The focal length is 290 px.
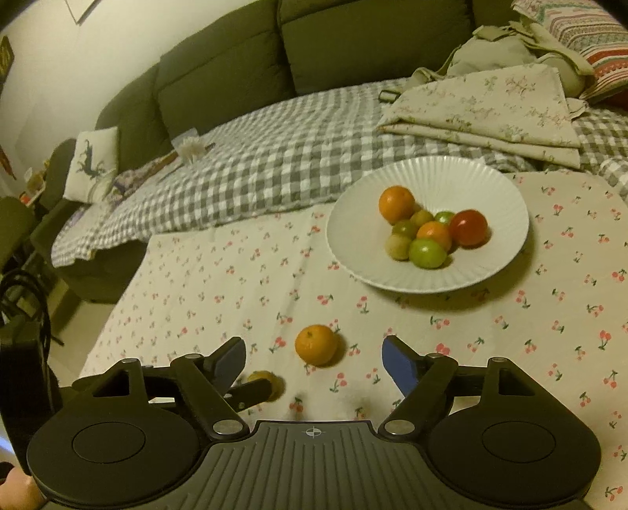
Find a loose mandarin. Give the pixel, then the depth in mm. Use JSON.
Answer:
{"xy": [316, 345], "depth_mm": 240}

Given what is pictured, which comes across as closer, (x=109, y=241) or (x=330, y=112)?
(x=330, y=112)

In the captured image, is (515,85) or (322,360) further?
(515,85)

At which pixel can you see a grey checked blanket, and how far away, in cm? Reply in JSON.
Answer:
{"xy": [275, 157], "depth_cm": 44.6}

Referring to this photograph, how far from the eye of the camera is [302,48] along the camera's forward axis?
69.6cm

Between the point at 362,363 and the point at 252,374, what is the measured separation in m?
0.097

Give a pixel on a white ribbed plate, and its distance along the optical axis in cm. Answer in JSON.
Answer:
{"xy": [462, 177], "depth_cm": 30.1}

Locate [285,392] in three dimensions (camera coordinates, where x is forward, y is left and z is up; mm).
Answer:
(244, 26, -108)

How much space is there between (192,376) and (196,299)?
1.081ft

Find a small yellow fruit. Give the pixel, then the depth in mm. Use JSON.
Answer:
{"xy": [261, 376], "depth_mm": 243}

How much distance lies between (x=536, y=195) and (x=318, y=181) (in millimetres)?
293

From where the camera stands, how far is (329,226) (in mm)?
313

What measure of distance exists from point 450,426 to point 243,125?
0.854 m

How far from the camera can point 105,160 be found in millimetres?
1002

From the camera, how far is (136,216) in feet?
1.911

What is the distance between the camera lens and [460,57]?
0.450 m

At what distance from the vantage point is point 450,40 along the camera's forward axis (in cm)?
51.6

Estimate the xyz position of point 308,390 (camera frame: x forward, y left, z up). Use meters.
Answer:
(0.238, 0.006, -0.102)

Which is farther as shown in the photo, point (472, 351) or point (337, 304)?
point (337, 304)

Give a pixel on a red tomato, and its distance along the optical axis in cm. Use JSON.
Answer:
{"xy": [468, 227], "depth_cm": 23.8}

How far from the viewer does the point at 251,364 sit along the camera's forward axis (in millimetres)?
277

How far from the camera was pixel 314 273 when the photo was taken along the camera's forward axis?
32.9 cm

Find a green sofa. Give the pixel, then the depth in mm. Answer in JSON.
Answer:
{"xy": [314, 50], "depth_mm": 683}
